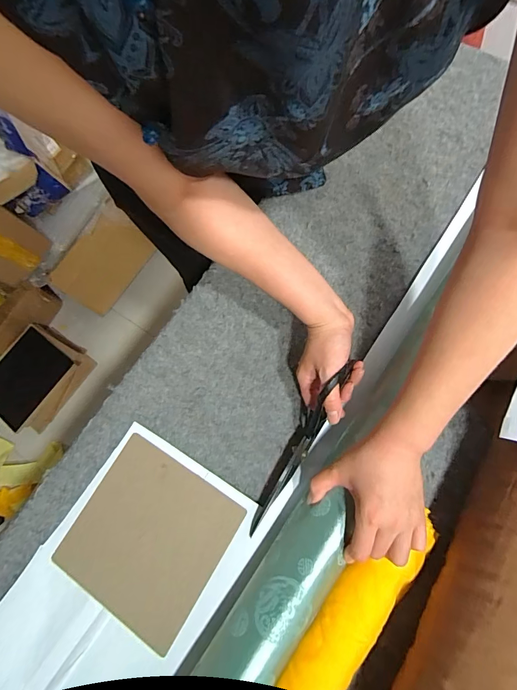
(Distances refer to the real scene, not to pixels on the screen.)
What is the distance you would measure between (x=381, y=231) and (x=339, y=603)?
48.7cm

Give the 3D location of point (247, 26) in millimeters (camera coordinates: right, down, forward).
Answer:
(-5, -152, 179)

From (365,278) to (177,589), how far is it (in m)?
0.480

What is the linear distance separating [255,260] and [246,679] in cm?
43.4

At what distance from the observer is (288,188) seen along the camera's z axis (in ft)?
1.719

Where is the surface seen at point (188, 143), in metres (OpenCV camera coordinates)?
(-0.046, -0.132, 0.247)

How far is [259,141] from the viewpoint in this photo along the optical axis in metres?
0.272

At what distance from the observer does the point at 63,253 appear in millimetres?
1294

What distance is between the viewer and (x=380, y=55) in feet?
0.739

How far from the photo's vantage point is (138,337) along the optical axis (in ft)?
4.491

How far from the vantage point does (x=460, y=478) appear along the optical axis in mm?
446

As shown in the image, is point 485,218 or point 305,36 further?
point 485,218

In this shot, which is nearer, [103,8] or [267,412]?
[103,8]

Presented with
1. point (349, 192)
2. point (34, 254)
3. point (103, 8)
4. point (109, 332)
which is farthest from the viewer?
point (109, 332)

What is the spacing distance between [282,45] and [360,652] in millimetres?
505

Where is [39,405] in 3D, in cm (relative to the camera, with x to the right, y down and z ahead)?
(-72.4, 20.0, 124.5)

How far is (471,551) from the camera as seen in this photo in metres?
0.379

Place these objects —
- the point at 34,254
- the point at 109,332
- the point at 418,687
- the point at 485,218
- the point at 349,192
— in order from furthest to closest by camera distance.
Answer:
the point at 109,332
the point at 34,254
the point at 349,192
the point at 418,687
the point at 485,218

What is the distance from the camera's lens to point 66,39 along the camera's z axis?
0.173 m

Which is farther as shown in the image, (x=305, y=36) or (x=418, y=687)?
(x=418, y=687)

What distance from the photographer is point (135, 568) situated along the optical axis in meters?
0.476

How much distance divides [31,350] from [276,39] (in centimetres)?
139.1

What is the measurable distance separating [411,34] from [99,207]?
1.337 m
